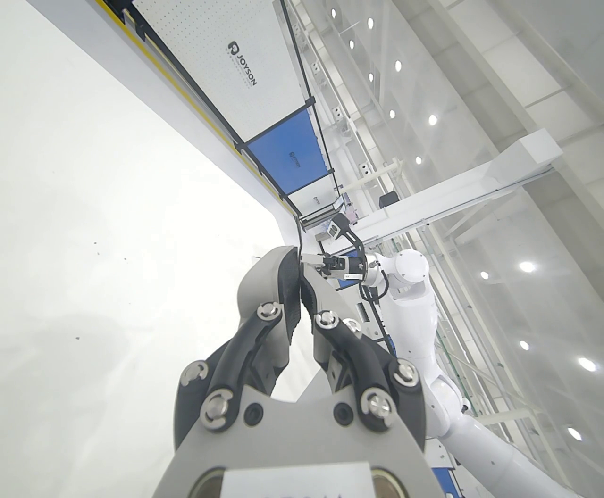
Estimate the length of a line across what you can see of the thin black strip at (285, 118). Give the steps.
True span ≈ 89.6 cm
Edge pixels: (246, 146), (314, 99)
Apparent span = √((314 - 246)² + (146 - 99)²) = 83 px
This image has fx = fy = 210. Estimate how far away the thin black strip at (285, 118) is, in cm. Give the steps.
Distance from the camera = focal length × true span / apparent span = 210 × 89.6 / 83 = 226.7 cm
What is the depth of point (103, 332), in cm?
18.7
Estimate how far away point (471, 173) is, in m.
3.397
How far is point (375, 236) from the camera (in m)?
4.023
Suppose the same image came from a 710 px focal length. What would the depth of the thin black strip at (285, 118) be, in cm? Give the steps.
Distance from the camera = focal length × true span / apparent span = 710 × 89.6 / 83 = 766.5 cm
